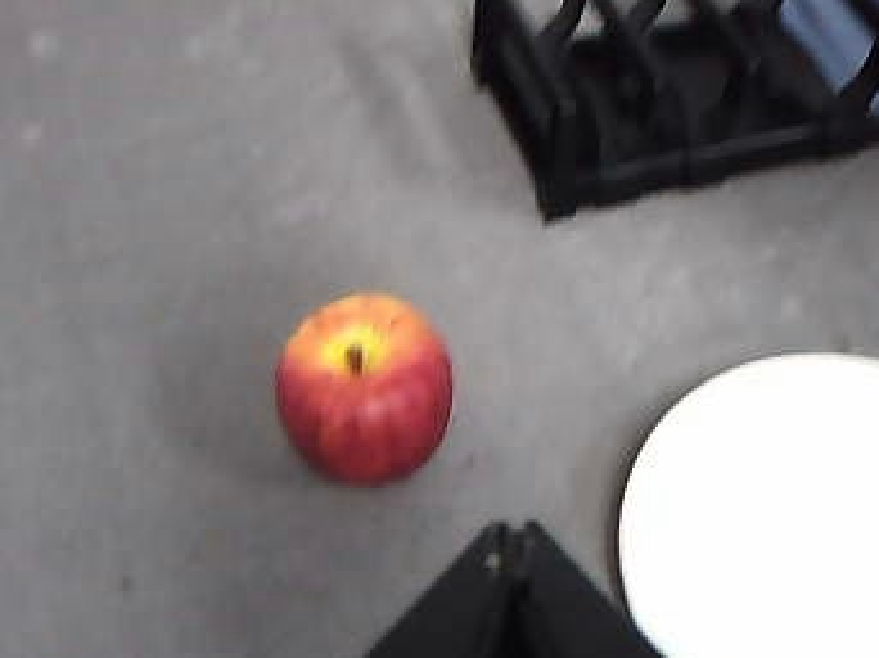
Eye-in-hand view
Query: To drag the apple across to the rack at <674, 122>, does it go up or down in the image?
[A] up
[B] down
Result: [A]
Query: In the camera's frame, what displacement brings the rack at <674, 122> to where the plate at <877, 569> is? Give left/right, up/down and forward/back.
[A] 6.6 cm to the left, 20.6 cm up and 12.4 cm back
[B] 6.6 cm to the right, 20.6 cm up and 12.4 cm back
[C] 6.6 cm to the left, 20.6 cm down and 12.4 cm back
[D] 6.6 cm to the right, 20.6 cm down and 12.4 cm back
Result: [D]
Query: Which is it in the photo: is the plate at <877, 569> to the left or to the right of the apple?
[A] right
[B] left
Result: [A]
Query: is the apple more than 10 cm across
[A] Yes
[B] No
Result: [B]
